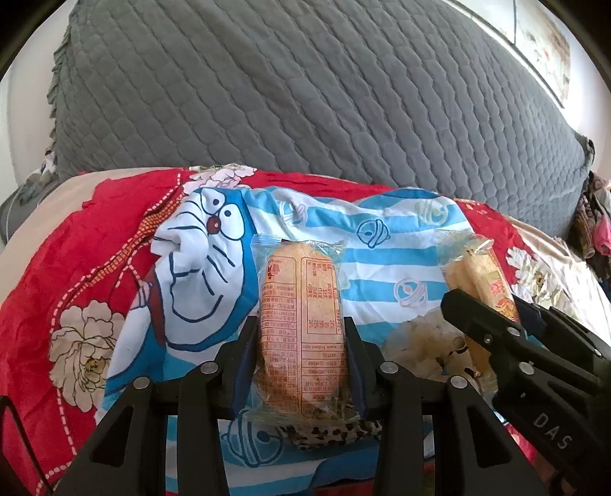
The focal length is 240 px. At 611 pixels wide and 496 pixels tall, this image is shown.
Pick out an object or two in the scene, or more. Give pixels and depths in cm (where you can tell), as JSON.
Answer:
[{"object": "red floral bedspread", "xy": [76, 267]}, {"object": "clear rice cracker packet", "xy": [302, 290]}, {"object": "tall grey quilted headboard", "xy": [306, 95], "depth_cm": 34.6}, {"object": "blue-and-white striped cartoon cloth", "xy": [382, 244], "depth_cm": 23.5}]

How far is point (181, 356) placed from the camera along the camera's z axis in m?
0.136

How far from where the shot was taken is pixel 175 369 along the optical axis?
0.126 meters

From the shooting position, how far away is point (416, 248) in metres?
0.231

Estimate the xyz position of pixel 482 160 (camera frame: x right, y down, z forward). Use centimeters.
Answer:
(45.9, -25.8, 43.0)

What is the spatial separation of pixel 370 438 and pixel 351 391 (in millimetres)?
42

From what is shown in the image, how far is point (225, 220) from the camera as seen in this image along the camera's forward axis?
0.669 ft

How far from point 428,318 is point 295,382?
0.328 feet

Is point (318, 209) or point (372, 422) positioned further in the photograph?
point (318, 209)

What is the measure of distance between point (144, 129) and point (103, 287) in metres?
0.358

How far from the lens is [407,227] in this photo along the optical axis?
225 mm

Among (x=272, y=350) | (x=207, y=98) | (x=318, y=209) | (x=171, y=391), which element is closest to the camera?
(x=171, y=391)

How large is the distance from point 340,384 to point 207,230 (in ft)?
0.550

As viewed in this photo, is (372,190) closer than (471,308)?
No

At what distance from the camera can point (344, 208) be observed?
233mm

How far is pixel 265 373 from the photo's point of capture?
88 mm

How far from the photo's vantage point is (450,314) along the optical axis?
0.107 m

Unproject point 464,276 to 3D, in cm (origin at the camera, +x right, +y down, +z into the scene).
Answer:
(8.9, 0.8, 10.8)
